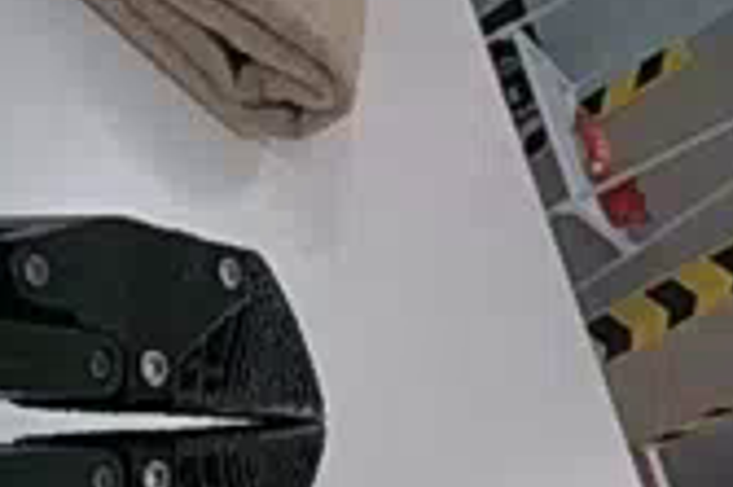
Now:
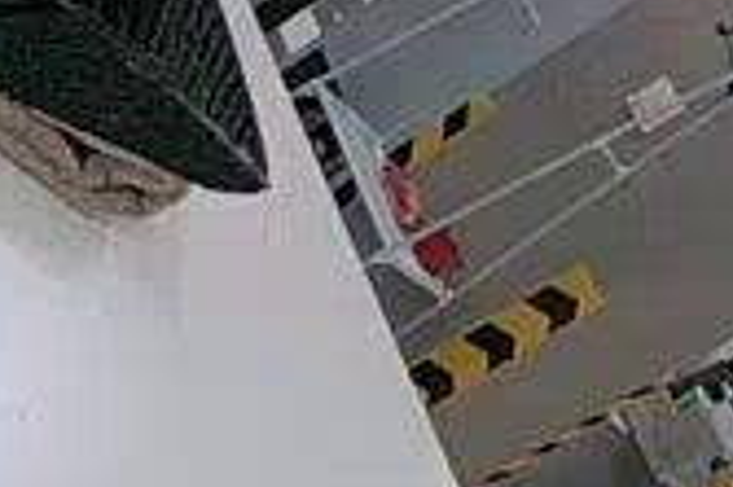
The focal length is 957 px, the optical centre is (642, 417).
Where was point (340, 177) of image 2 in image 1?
[530, 125]
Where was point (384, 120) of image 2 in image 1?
[577, 67]
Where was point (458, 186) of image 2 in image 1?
[649, 135]
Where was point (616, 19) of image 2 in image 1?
out of view
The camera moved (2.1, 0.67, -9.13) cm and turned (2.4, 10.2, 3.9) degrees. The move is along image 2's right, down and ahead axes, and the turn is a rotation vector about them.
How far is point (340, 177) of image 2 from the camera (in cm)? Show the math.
In image 1: (530, 125)
Lens distortion: small
Corrected for the turn = (530, 125) rotated by (-2.4, -10.2, -3.9) degrees = (335, 172)
Parallax in x = 335 − 340 = -5 px, too small to triangulate
Depth by eye ≈ 271.5 cm
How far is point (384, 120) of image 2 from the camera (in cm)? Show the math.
In image 1: (577, 67)
Lens distortion: small
Corrected for the turn = (577, 67) rotated by (-2.4, -10.2, -3.9) degrees = (381, 113)
Parallax in y = 113 − 120 = -7 px, too small to triangulate
Depth by eye ≈ 271.9 cm
